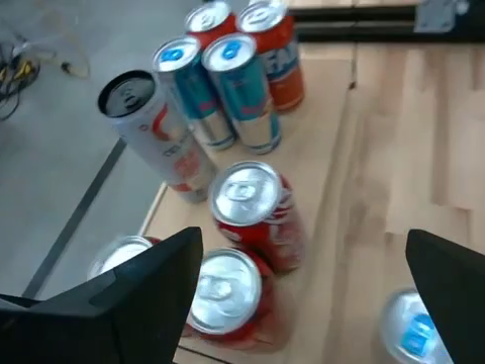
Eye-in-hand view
Does the ray from the fingers go within 0.03 m of the Coca-Cola can near (x=256, y=215)?
[A] No [B] Yes
Answer:
A
